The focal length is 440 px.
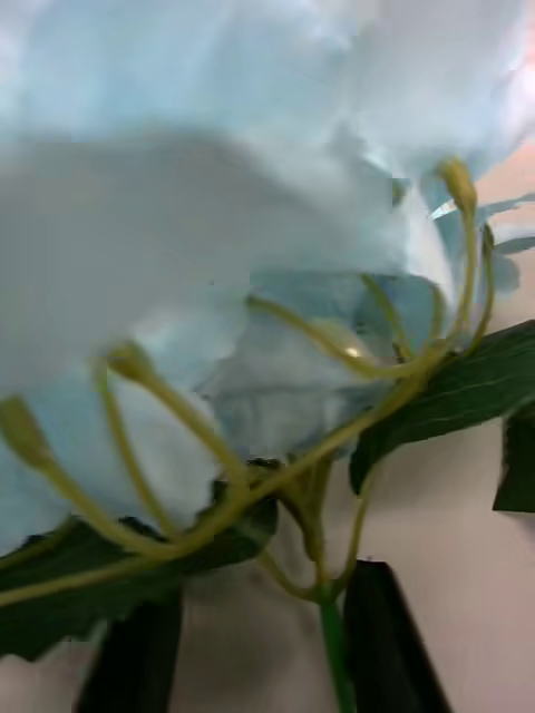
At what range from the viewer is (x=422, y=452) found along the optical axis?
0.432 feet

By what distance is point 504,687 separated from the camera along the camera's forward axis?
0.124 meters

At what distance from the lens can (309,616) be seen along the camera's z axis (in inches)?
4.62

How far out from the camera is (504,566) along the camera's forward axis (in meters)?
0.130

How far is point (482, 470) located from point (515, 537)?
2.3 centimetres

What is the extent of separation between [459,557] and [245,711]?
2.82 inches

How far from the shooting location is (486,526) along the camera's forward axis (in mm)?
132

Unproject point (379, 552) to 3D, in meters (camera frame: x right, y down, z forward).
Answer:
(0.033, 0.056, 0.124)

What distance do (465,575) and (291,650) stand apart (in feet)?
0.180

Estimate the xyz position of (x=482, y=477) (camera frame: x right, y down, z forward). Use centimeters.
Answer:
(6.7, 3.7, 13.4)

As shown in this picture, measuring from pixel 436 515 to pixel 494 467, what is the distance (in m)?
0.025

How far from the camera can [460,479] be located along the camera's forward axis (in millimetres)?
132

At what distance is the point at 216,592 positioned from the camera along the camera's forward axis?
0.363 feet

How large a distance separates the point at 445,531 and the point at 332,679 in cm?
5.1

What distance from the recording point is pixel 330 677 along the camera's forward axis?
116 mm

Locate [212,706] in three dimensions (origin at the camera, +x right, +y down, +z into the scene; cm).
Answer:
(-1.3, 8.8, 10.8)

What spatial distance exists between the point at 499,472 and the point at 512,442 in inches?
0.42

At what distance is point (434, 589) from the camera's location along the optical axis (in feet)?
0.408
